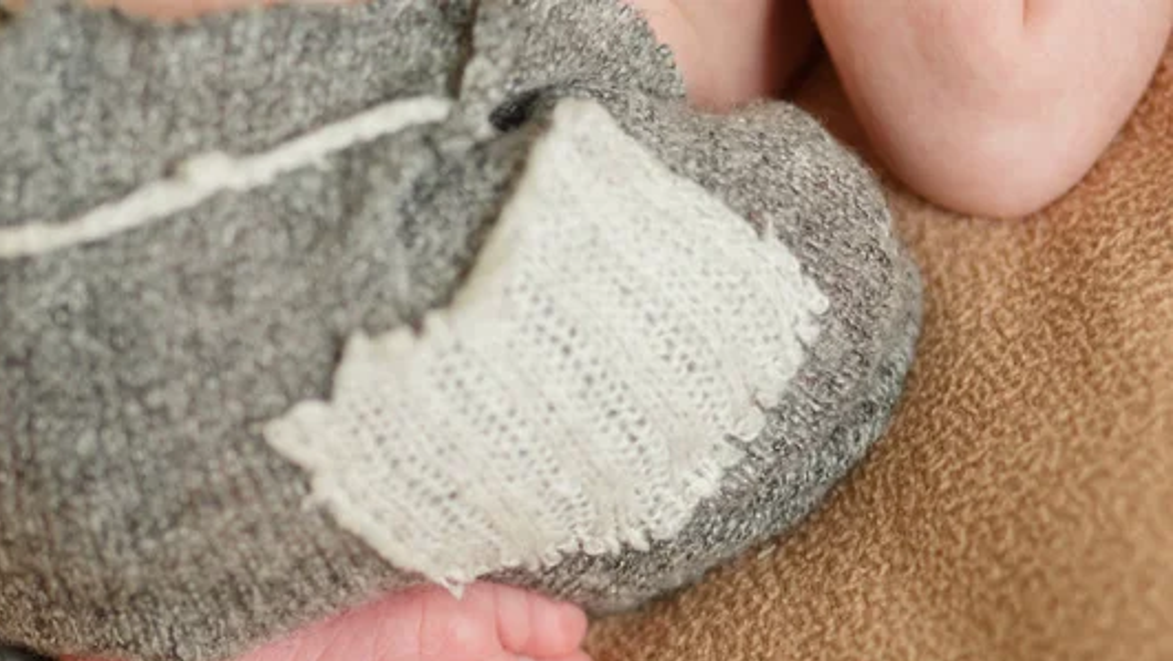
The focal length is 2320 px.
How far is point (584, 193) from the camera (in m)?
0.324
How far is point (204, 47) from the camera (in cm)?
31.5
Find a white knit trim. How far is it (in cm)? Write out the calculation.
Pixel: (564, 372)
Edge pixels: (347, 527), (767, 235)
Apparent span = √((767 − 347)² + (527 − 235)²) = 512 px
Real span ≈ 7.2 cm
Distance from the camera = focal length × real span / apparent span = 2320 × 7.2 / 512 = 32.6 cm
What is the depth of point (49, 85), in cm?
31.2
